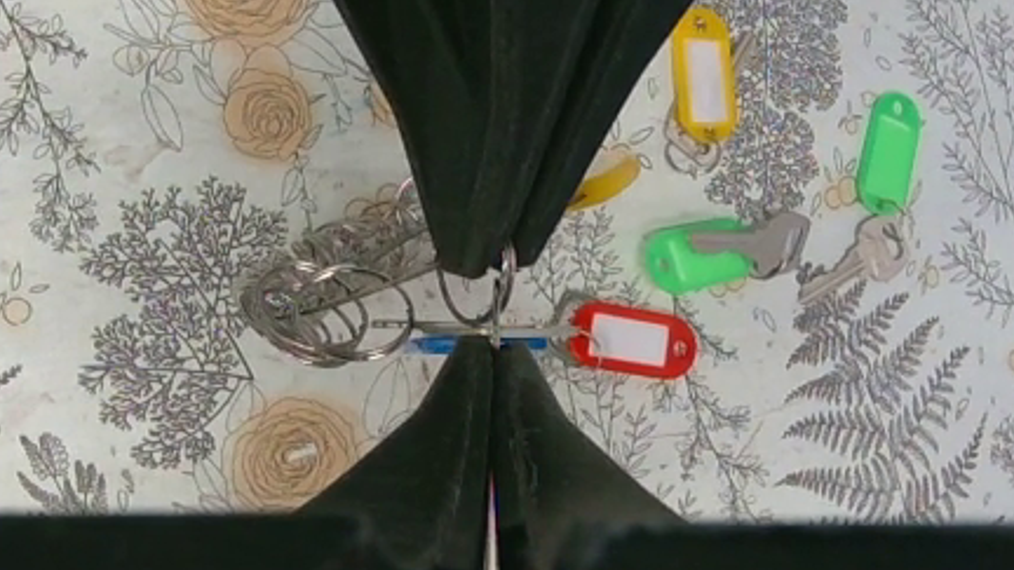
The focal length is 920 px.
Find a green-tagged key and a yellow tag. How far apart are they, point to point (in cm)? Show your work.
Green-tagged key: pixel (890, 151), depth ≈ 34.8 cm
Yellow tag: pixel (707, 111), depth ≈ 31.9 cm
Difference across the image ≈ 7.7 cm
Depth difference = 34.8 - 31.9 = 2.9 cm
Distance = √(difference across the image² + depth difference²) = √(7.7² + 2.9²) = 8.2 cm
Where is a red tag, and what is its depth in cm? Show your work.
Pixel: (639, 341)
Opposite edges: (628, 371), (639, 311)
Size in pixels = √((639 - 628)² + (371 - 311)²) = 61 px
Real size ≈ 2.1 cm
Distance from the camera = focal length × real size / size in pixels = 920 × 2.1 / 61 = 31.7 cm
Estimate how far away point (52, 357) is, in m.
0.257
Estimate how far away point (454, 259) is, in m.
0.149
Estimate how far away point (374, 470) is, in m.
0.091
